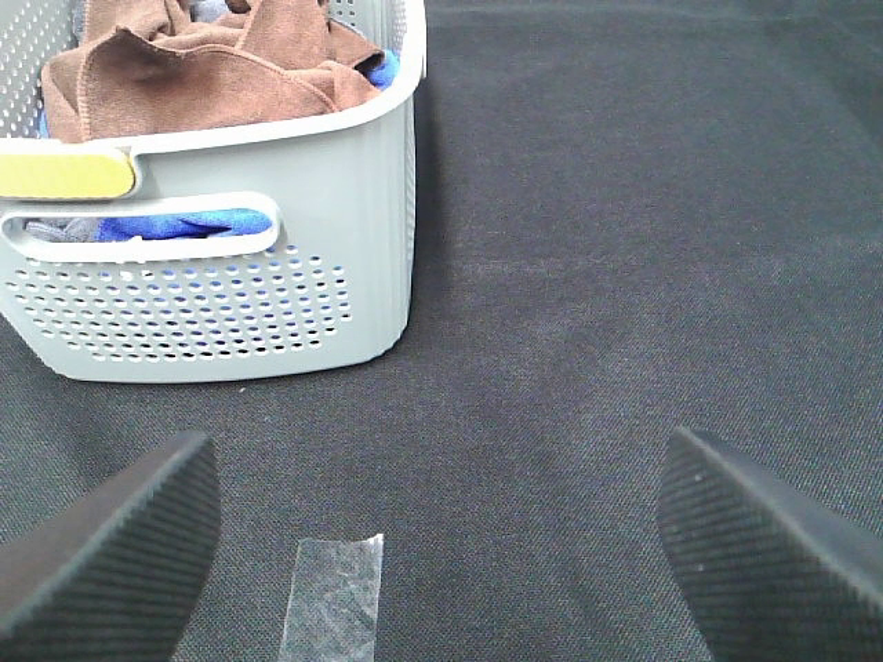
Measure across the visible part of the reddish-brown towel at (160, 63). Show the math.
Actual size ~ 23.8 cm
Endpoints: (41, 76), (369, 41)
Size in the image = sqrt((369 - 41)**2 + (76 - 41)**2) = 330 px
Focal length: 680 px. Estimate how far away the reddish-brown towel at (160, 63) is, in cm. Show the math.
Depth = focal length * actual size / size in the image = 680 * 23.8 / 330 = 49.0 cm
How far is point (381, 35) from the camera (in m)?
0.61
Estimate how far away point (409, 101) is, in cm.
31.0
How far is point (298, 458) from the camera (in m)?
0.39
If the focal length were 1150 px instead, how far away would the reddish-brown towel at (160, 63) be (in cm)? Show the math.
Depth = focal length * actual size / size in the image = 1150 * 23.8 / 330 = 82.9 cm
